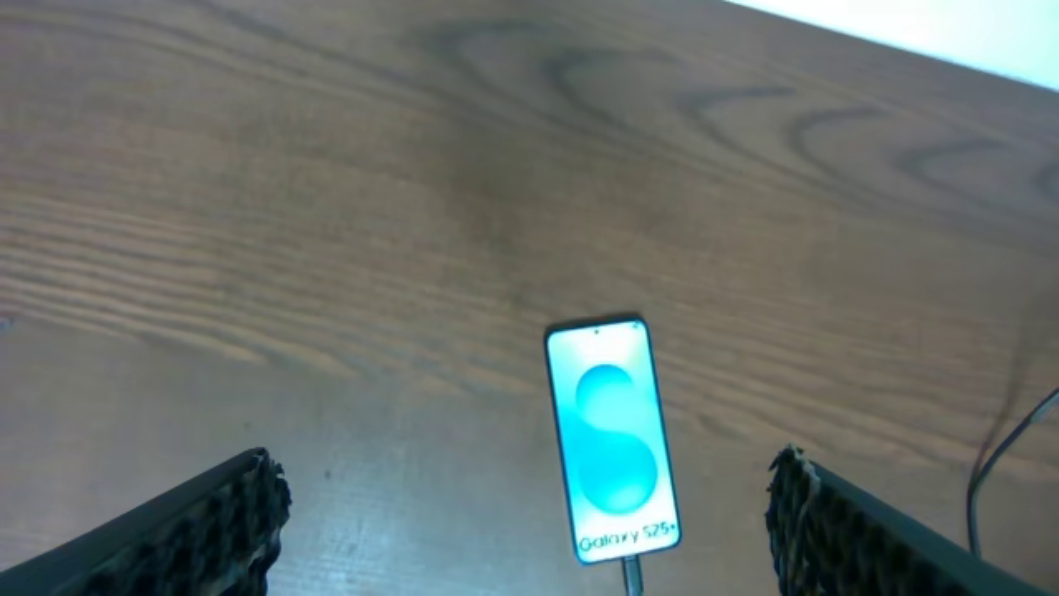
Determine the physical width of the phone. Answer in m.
0.074 m.
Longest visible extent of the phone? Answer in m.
0.159 m.
